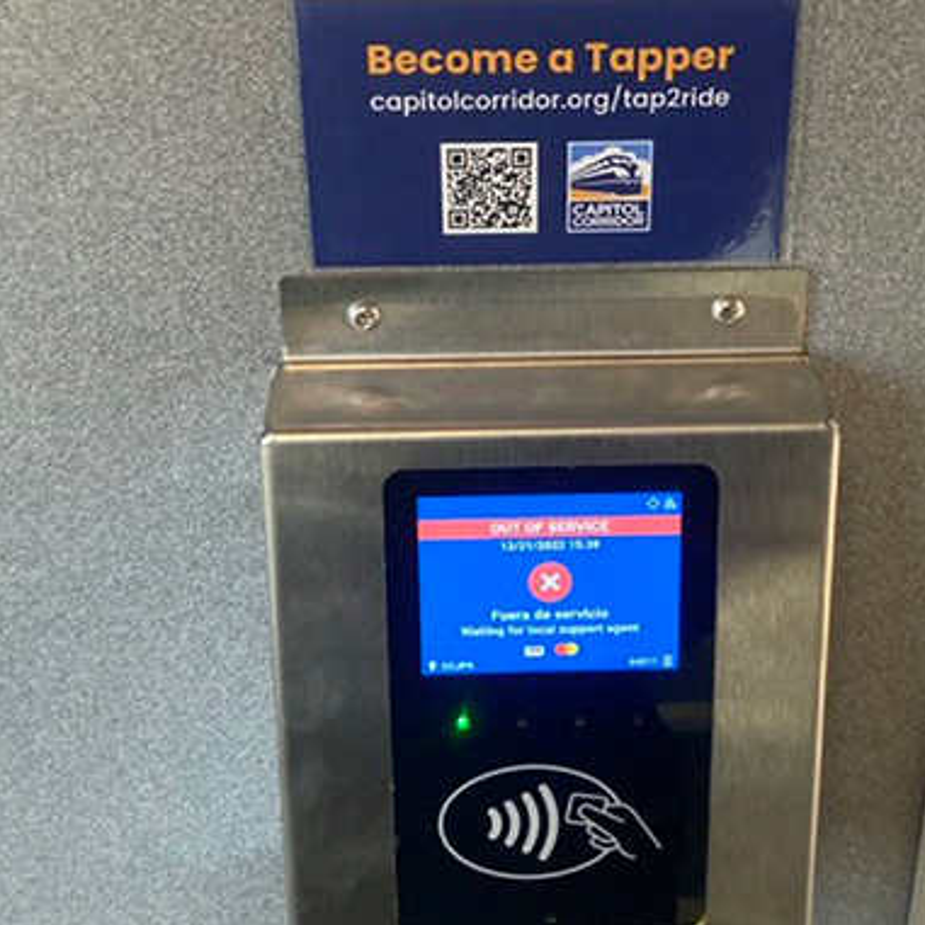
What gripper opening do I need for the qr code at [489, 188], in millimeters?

about 27 mm

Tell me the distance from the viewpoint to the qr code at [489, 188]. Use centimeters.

about 65.2 cm

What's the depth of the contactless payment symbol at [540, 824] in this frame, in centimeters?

about 67.3 cm

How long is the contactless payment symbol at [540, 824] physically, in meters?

about 0.063 m

